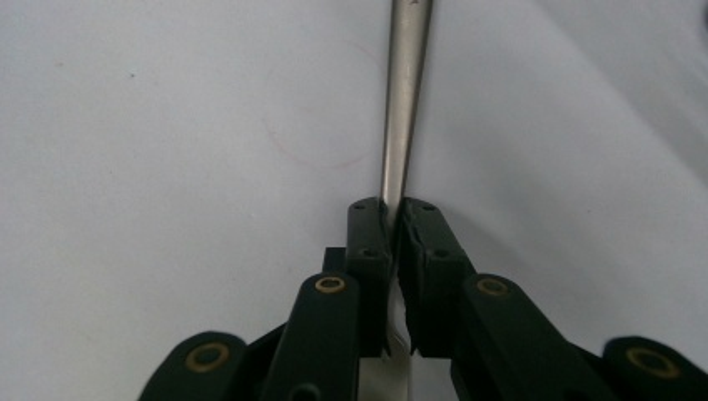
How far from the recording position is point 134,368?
0.110 m

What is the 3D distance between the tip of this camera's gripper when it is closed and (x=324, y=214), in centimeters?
1.9

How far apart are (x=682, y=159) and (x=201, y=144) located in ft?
0.464

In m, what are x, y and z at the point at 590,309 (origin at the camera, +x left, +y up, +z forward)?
(-0.070, -0.032, 0.106)

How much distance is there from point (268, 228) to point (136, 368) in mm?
59

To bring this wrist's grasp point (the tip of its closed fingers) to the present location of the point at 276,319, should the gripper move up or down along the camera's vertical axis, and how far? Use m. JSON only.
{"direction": "down", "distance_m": 0.027}

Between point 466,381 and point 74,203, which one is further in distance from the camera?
point 74,203

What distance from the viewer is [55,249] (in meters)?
0.109

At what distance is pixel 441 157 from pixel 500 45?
37mm

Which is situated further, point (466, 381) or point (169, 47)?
point (169, 47)

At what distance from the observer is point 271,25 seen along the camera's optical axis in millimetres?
106

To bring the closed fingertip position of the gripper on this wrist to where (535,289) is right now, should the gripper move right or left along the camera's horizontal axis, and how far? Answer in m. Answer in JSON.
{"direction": "right", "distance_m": 0.045}

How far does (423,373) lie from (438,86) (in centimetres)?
7.8

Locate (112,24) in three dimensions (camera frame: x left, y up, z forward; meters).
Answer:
(0.072, 0.053, 0.107)

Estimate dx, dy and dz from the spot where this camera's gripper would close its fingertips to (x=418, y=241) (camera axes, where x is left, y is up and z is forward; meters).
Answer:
(-0.005, 0.000, -0.034)

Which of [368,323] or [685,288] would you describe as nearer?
[368,323]

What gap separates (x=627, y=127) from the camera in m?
0.105

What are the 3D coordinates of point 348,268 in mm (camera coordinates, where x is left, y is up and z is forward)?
(1, -14, 74)

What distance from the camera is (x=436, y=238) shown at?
78mm

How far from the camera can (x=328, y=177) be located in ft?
0.351

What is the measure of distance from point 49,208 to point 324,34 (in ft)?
0.323

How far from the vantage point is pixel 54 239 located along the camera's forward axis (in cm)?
10.9

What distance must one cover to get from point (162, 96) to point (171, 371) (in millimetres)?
84

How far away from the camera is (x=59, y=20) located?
0.108 m

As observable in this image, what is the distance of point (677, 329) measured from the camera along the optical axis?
0.349 feet
